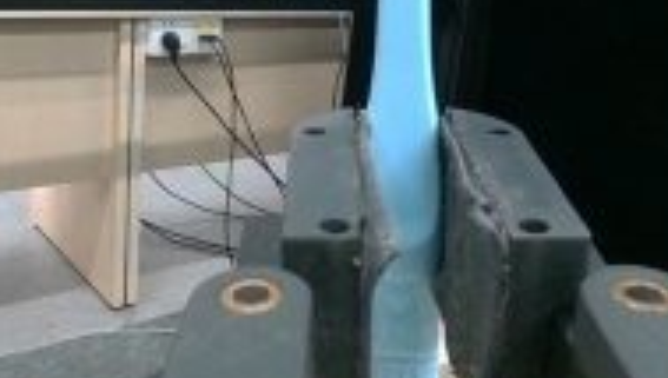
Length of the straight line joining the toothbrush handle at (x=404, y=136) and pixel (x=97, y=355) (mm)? 1561
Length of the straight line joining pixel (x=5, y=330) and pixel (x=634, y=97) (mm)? 1307
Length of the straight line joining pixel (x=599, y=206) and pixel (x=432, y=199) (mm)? 1321
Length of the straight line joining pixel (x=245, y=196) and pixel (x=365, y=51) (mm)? 723
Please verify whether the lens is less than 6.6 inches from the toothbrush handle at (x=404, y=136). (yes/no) yes
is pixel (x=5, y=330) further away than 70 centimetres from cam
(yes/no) yes
